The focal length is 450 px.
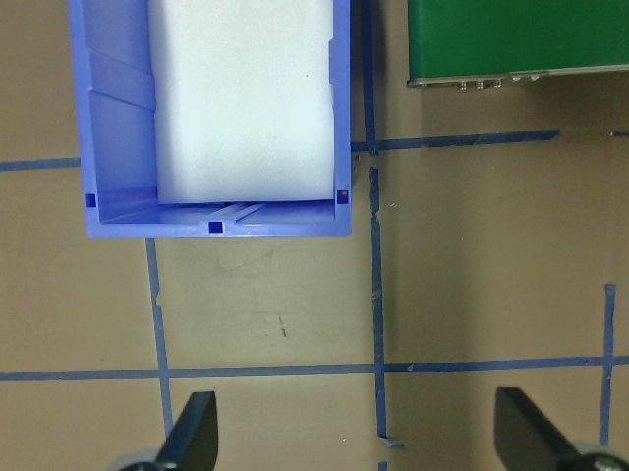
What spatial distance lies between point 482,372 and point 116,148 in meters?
0.426

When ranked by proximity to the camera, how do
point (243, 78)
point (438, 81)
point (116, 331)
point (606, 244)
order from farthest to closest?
1. point (116, 331)
2. point (606, 244)
3. point (243, 78)
4. point (438, 81)

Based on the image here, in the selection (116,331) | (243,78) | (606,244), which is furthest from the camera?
(116,331)

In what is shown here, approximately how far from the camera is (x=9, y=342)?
20.69 inches

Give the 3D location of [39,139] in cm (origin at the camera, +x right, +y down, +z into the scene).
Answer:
(-29.8, -10.3, 48.5)

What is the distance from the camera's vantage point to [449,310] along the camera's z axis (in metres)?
0.486

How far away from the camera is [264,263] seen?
491 mm

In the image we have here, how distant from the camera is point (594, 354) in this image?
484mm

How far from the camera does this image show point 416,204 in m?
0.471

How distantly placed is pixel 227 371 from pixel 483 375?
0.283 meters

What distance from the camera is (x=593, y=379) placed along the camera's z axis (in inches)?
19.22

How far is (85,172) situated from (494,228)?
383 mm

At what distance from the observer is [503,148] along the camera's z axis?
0.457 m

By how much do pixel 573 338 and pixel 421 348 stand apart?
0.160 metres

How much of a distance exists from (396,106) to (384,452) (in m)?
0.382

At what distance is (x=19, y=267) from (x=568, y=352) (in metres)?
0.611

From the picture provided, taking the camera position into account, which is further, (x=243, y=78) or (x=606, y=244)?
(x=606, y=244)

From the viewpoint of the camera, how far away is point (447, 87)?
450 millimetres

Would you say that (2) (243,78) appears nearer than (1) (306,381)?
Yes

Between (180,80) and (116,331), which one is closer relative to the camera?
(180,80)

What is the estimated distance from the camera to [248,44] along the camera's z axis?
427mm

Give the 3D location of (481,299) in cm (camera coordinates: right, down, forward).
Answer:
(17.3, 6.8, 48.3)

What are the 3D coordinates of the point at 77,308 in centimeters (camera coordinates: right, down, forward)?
(-27.2, 8.2, 51.3)
